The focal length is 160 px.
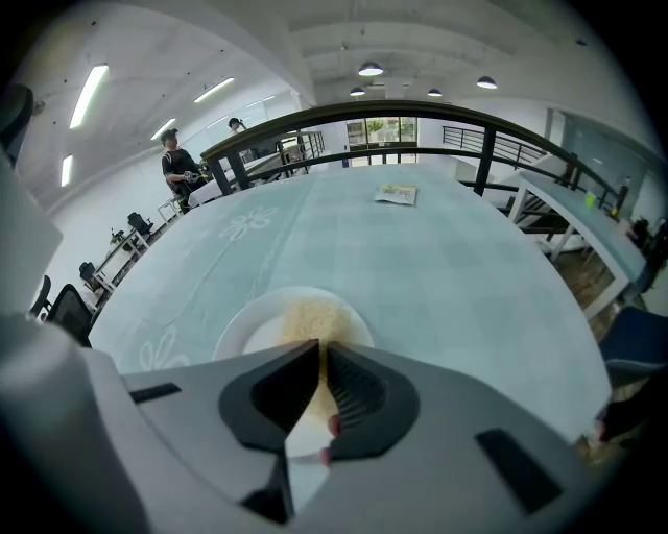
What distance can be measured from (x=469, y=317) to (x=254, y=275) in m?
0.262

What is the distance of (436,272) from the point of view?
0.527 feet

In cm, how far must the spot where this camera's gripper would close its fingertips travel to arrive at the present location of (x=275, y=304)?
7.4

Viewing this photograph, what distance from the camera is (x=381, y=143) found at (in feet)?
15.605

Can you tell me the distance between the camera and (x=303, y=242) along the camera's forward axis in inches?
9.79

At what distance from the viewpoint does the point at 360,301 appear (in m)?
0.157

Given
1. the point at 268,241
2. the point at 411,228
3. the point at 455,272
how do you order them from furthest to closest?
1. the point at 268,241
2. the point at 411,228
3. the point at 455,272

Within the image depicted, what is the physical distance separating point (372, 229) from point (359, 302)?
13.1 centimetres

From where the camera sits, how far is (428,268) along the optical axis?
167 mm

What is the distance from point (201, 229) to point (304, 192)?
13.18 inches

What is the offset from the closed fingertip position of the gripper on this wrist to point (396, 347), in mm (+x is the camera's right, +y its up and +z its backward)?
(67, -17, -12)

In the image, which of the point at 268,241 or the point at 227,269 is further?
the point at 268,241

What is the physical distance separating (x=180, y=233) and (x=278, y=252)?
0.527m

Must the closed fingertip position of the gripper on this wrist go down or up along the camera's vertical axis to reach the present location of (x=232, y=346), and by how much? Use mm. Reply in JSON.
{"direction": "down", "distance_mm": 28}

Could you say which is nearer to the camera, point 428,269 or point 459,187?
point 428,269

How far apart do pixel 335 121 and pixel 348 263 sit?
2.331 feet

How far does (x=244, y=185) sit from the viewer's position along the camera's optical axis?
2.574 ft

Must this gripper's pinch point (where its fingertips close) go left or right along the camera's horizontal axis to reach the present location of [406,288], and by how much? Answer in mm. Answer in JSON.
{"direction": "right", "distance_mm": 93}

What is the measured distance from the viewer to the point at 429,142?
13.748 feet

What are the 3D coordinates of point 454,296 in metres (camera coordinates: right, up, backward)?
(0.134, -0.032, -0.136)

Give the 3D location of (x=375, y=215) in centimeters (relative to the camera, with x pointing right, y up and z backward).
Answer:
(8.9, 9.0, -26.7)

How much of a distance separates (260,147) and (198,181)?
155.5 centimetres

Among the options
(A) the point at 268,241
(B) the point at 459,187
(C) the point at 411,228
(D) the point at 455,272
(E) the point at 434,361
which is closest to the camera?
(E) the point at 434,361

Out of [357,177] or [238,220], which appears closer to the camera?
[238,220]

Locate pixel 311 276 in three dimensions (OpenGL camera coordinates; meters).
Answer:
(-0.017, -0.014, -0.194)

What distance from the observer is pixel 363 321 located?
0.429 feet

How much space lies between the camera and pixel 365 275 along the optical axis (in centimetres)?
17.9
